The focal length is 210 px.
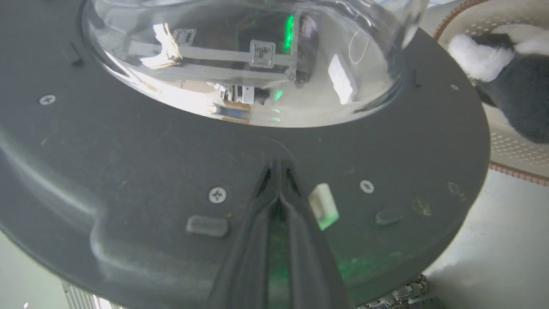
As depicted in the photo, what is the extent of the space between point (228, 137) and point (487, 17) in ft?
1.498

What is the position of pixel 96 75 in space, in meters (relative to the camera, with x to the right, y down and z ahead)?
(-0.124, -0.053, 0.143)

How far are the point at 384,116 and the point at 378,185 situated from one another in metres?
0.067

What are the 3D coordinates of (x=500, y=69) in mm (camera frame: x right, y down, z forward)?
(334, -120, 289)

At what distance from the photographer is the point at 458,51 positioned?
0.324 meters

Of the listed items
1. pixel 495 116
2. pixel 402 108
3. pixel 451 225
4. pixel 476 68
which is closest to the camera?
pixel 451 225

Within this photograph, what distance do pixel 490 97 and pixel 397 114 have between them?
0.350m

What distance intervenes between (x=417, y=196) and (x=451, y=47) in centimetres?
35.0

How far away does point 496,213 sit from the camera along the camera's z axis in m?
0.392

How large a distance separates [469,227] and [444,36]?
401mm

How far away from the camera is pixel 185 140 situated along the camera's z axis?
0.406ft

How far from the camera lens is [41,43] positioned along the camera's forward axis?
0.490 feet

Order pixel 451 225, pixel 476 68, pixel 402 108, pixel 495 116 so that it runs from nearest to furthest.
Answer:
pixel 451 225
pixel 402 108
pixel 476 68
pixel 495 116

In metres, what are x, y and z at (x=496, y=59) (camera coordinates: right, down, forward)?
(0.326, -0.135, 0.289)

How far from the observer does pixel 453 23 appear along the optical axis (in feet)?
1.085

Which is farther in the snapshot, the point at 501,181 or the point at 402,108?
the point at 501,181

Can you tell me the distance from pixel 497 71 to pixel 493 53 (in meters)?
0.027

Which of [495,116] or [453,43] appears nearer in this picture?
[453,43]

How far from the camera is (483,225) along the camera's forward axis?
416 millimetres

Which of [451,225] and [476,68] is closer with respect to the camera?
[451,225]

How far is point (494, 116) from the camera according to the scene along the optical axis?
0.379m

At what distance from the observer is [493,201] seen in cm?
39.7

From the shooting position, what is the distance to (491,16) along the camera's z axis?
30.5 centimetres
